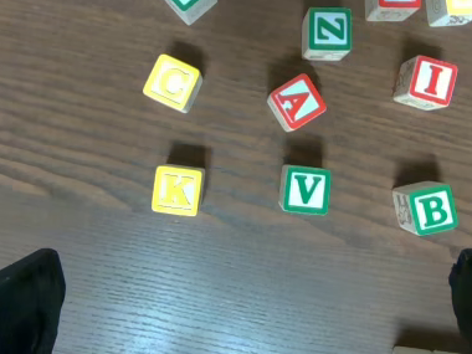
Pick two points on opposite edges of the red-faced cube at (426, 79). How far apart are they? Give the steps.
True size ≈ 3.5 cm
Edges: (419, 108), (432, 59)
Size in the image = √((432 - 419)² + (108 - 59)²) = 51 px
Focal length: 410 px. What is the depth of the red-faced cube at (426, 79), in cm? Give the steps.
Distance from the camera = focal length · true size / size in the image = 410 · 3.5 / 51 = 28.1 cm
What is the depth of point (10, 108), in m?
0.29
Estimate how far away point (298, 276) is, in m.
0.29
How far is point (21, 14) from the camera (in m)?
0.30
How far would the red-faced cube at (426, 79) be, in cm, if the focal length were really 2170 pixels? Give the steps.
Distance from the camera = focal length · true size / size in the image = 2170 · 3.5 / 51 = 148.9 cm
